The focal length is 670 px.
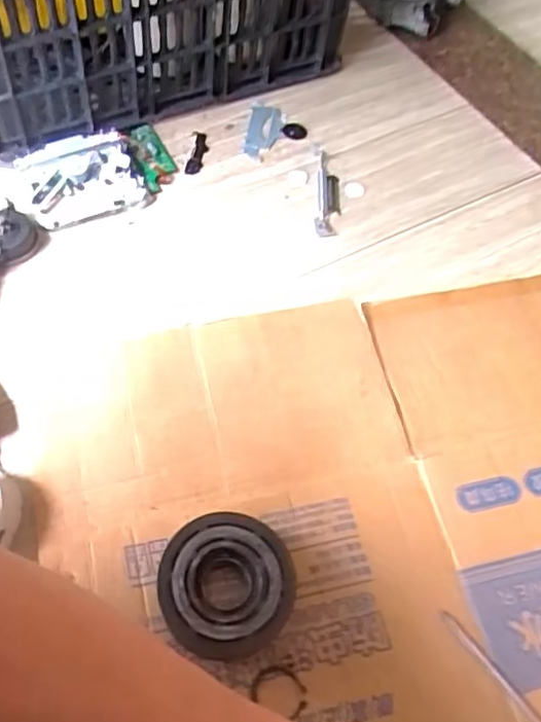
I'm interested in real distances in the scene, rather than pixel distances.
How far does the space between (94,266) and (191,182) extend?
154 millimetres

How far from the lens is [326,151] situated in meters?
0.797

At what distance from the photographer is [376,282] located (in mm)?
705

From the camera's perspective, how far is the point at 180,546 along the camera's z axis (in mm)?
492

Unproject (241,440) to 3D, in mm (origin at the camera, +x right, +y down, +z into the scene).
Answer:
(-26, 69, 582)

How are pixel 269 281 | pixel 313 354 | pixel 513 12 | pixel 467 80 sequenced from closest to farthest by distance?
pixel 313 354, pixel 269 281, pixel 467 80, pixel 513 12

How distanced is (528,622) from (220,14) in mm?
662

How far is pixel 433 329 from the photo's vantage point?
0.653 meters

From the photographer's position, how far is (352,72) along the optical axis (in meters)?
0.876

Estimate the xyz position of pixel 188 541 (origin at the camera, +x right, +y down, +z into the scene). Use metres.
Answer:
(-0.061, 0.135, 0.496)

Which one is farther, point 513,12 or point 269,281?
point 513,12

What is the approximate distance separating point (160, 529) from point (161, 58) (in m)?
0.498

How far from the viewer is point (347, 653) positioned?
508 mm

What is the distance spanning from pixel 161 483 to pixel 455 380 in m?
0.284

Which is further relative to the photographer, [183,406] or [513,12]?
[513,12]

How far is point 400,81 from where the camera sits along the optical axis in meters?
0.880

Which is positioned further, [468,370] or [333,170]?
[333,170]

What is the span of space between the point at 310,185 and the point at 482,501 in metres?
0.396

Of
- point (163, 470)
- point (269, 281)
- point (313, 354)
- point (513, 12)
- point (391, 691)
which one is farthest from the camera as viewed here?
point (513, 12)

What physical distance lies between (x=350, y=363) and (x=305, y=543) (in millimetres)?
169

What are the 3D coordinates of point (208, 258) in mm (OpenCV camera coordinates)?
(-67, -109, 709)

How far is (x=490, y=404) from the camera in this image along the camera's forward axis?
0.623 m

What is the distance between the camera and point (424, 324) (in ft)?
2.152
